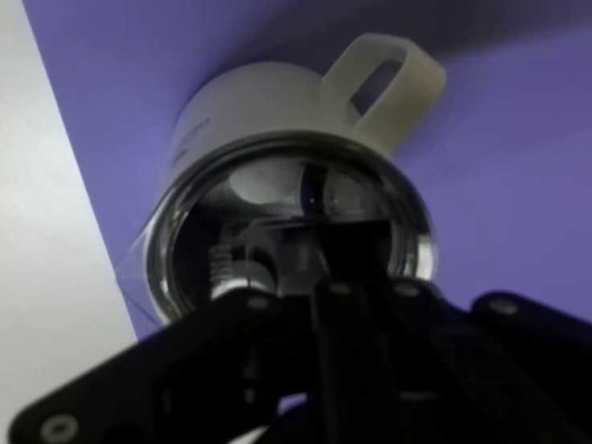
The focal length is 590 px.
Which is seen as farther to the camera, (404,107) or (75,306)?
(75,306)

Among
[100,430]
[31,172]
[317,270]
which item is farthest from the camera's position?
[31,172]

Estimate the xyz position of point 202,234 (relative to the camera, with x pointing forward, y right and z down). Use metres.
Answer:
(0.176, -0.028, 0.004)

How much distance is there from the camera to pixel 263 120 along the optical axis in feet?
0.565

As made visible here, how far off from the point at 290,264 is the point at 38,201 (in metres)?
0.149

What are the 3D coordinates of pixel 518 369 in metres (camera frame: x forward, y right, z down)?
(0.100, 0.035, 0.024)

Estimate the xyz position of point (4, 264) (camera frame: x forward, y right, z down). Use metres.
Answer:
(0.275, -0.142, 0.021)

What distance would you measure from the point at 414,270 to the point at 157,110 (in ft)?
0.439

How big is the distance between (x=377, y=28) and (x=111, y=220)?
147 mm

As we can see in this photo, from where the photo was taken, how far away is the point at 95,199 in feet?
0.872

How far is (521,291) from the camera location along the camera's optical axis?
313 mm

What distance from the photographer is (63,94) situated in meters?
0.243

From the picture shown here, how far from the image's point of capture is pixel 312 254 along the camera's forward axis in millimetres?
166

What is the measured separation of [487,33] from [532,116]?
0.045m

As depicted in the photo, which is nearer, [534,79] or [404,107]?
[404,107]

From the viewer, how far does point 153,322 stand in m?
0.297

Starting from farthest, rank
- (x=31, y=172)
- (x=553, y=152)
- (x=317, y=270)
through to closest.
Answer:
(x=553, y=152) → (x=31, y=172) → (x=317, y=270)

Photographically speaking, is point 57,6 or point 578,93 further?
point 578,93

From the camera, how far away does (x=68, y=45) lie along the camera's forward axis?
23.5 cm

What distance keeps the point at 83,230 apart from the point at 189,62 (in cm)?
9.5

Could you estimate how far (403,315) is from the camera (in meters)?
0.122

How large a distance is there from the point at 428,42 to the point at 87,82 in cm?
14.6

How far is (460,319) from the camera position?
0.122 meters
